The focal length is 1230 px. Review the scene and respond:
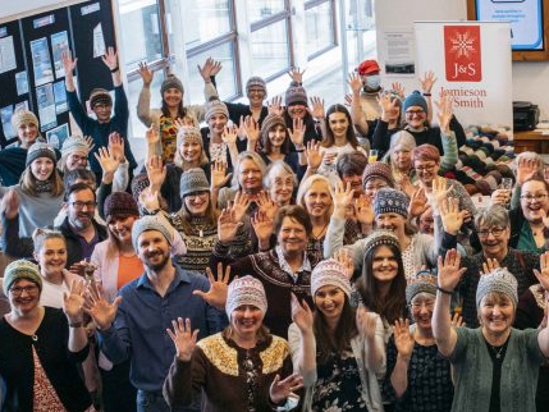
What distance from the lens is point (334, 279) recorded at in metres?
4.87

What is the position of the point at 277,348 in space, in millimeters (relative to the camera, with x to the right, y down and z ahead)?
(11, 564, 4888)

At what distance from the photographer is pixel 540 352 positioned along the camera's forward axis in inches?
184

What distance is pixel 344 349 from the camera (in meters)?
4.84

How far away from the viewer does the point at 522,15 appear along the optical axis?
1160 centimetres

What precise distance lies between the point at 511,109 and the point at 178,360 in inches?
265

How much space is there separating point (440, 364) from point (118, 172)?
11.2 feet

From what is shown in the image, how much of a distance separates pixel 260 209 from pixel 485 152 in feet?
11.8

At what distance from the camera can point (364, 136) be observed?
9532 millimetres

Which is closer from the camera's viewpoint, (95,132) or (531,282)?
(531,282)

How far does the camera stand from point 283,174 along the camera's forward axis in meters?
6.85

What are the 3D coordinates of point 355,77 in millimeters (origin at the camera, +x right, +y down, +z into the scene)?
(643, -1025, 9832)

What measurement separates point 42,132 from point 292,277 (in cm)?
652

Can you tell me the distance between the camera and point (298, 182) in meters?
7.86

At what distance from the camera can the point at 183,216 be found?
21.4 feet

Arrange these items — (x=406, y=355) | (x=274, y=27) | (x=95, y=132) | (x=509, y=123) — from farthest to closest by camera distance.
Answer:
(x=274, y=27) > (x=509, y=123) > (x=95, y=132) > (x=406, y=355)

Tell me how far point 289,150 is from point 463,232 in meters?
2.73

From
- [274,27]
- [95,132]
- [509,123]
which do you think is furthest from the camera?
[274,27]

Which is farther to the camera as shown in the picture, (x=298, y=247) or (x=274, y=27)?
(x=274, y=27)

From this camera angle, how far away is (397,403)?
4.93m

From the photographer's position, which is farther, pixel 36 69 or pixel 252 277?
pixel 36 69

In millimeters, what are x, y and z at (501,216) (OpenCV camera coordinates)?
(1018, 48, 5475)

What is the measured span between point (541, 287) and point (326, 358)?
107cm
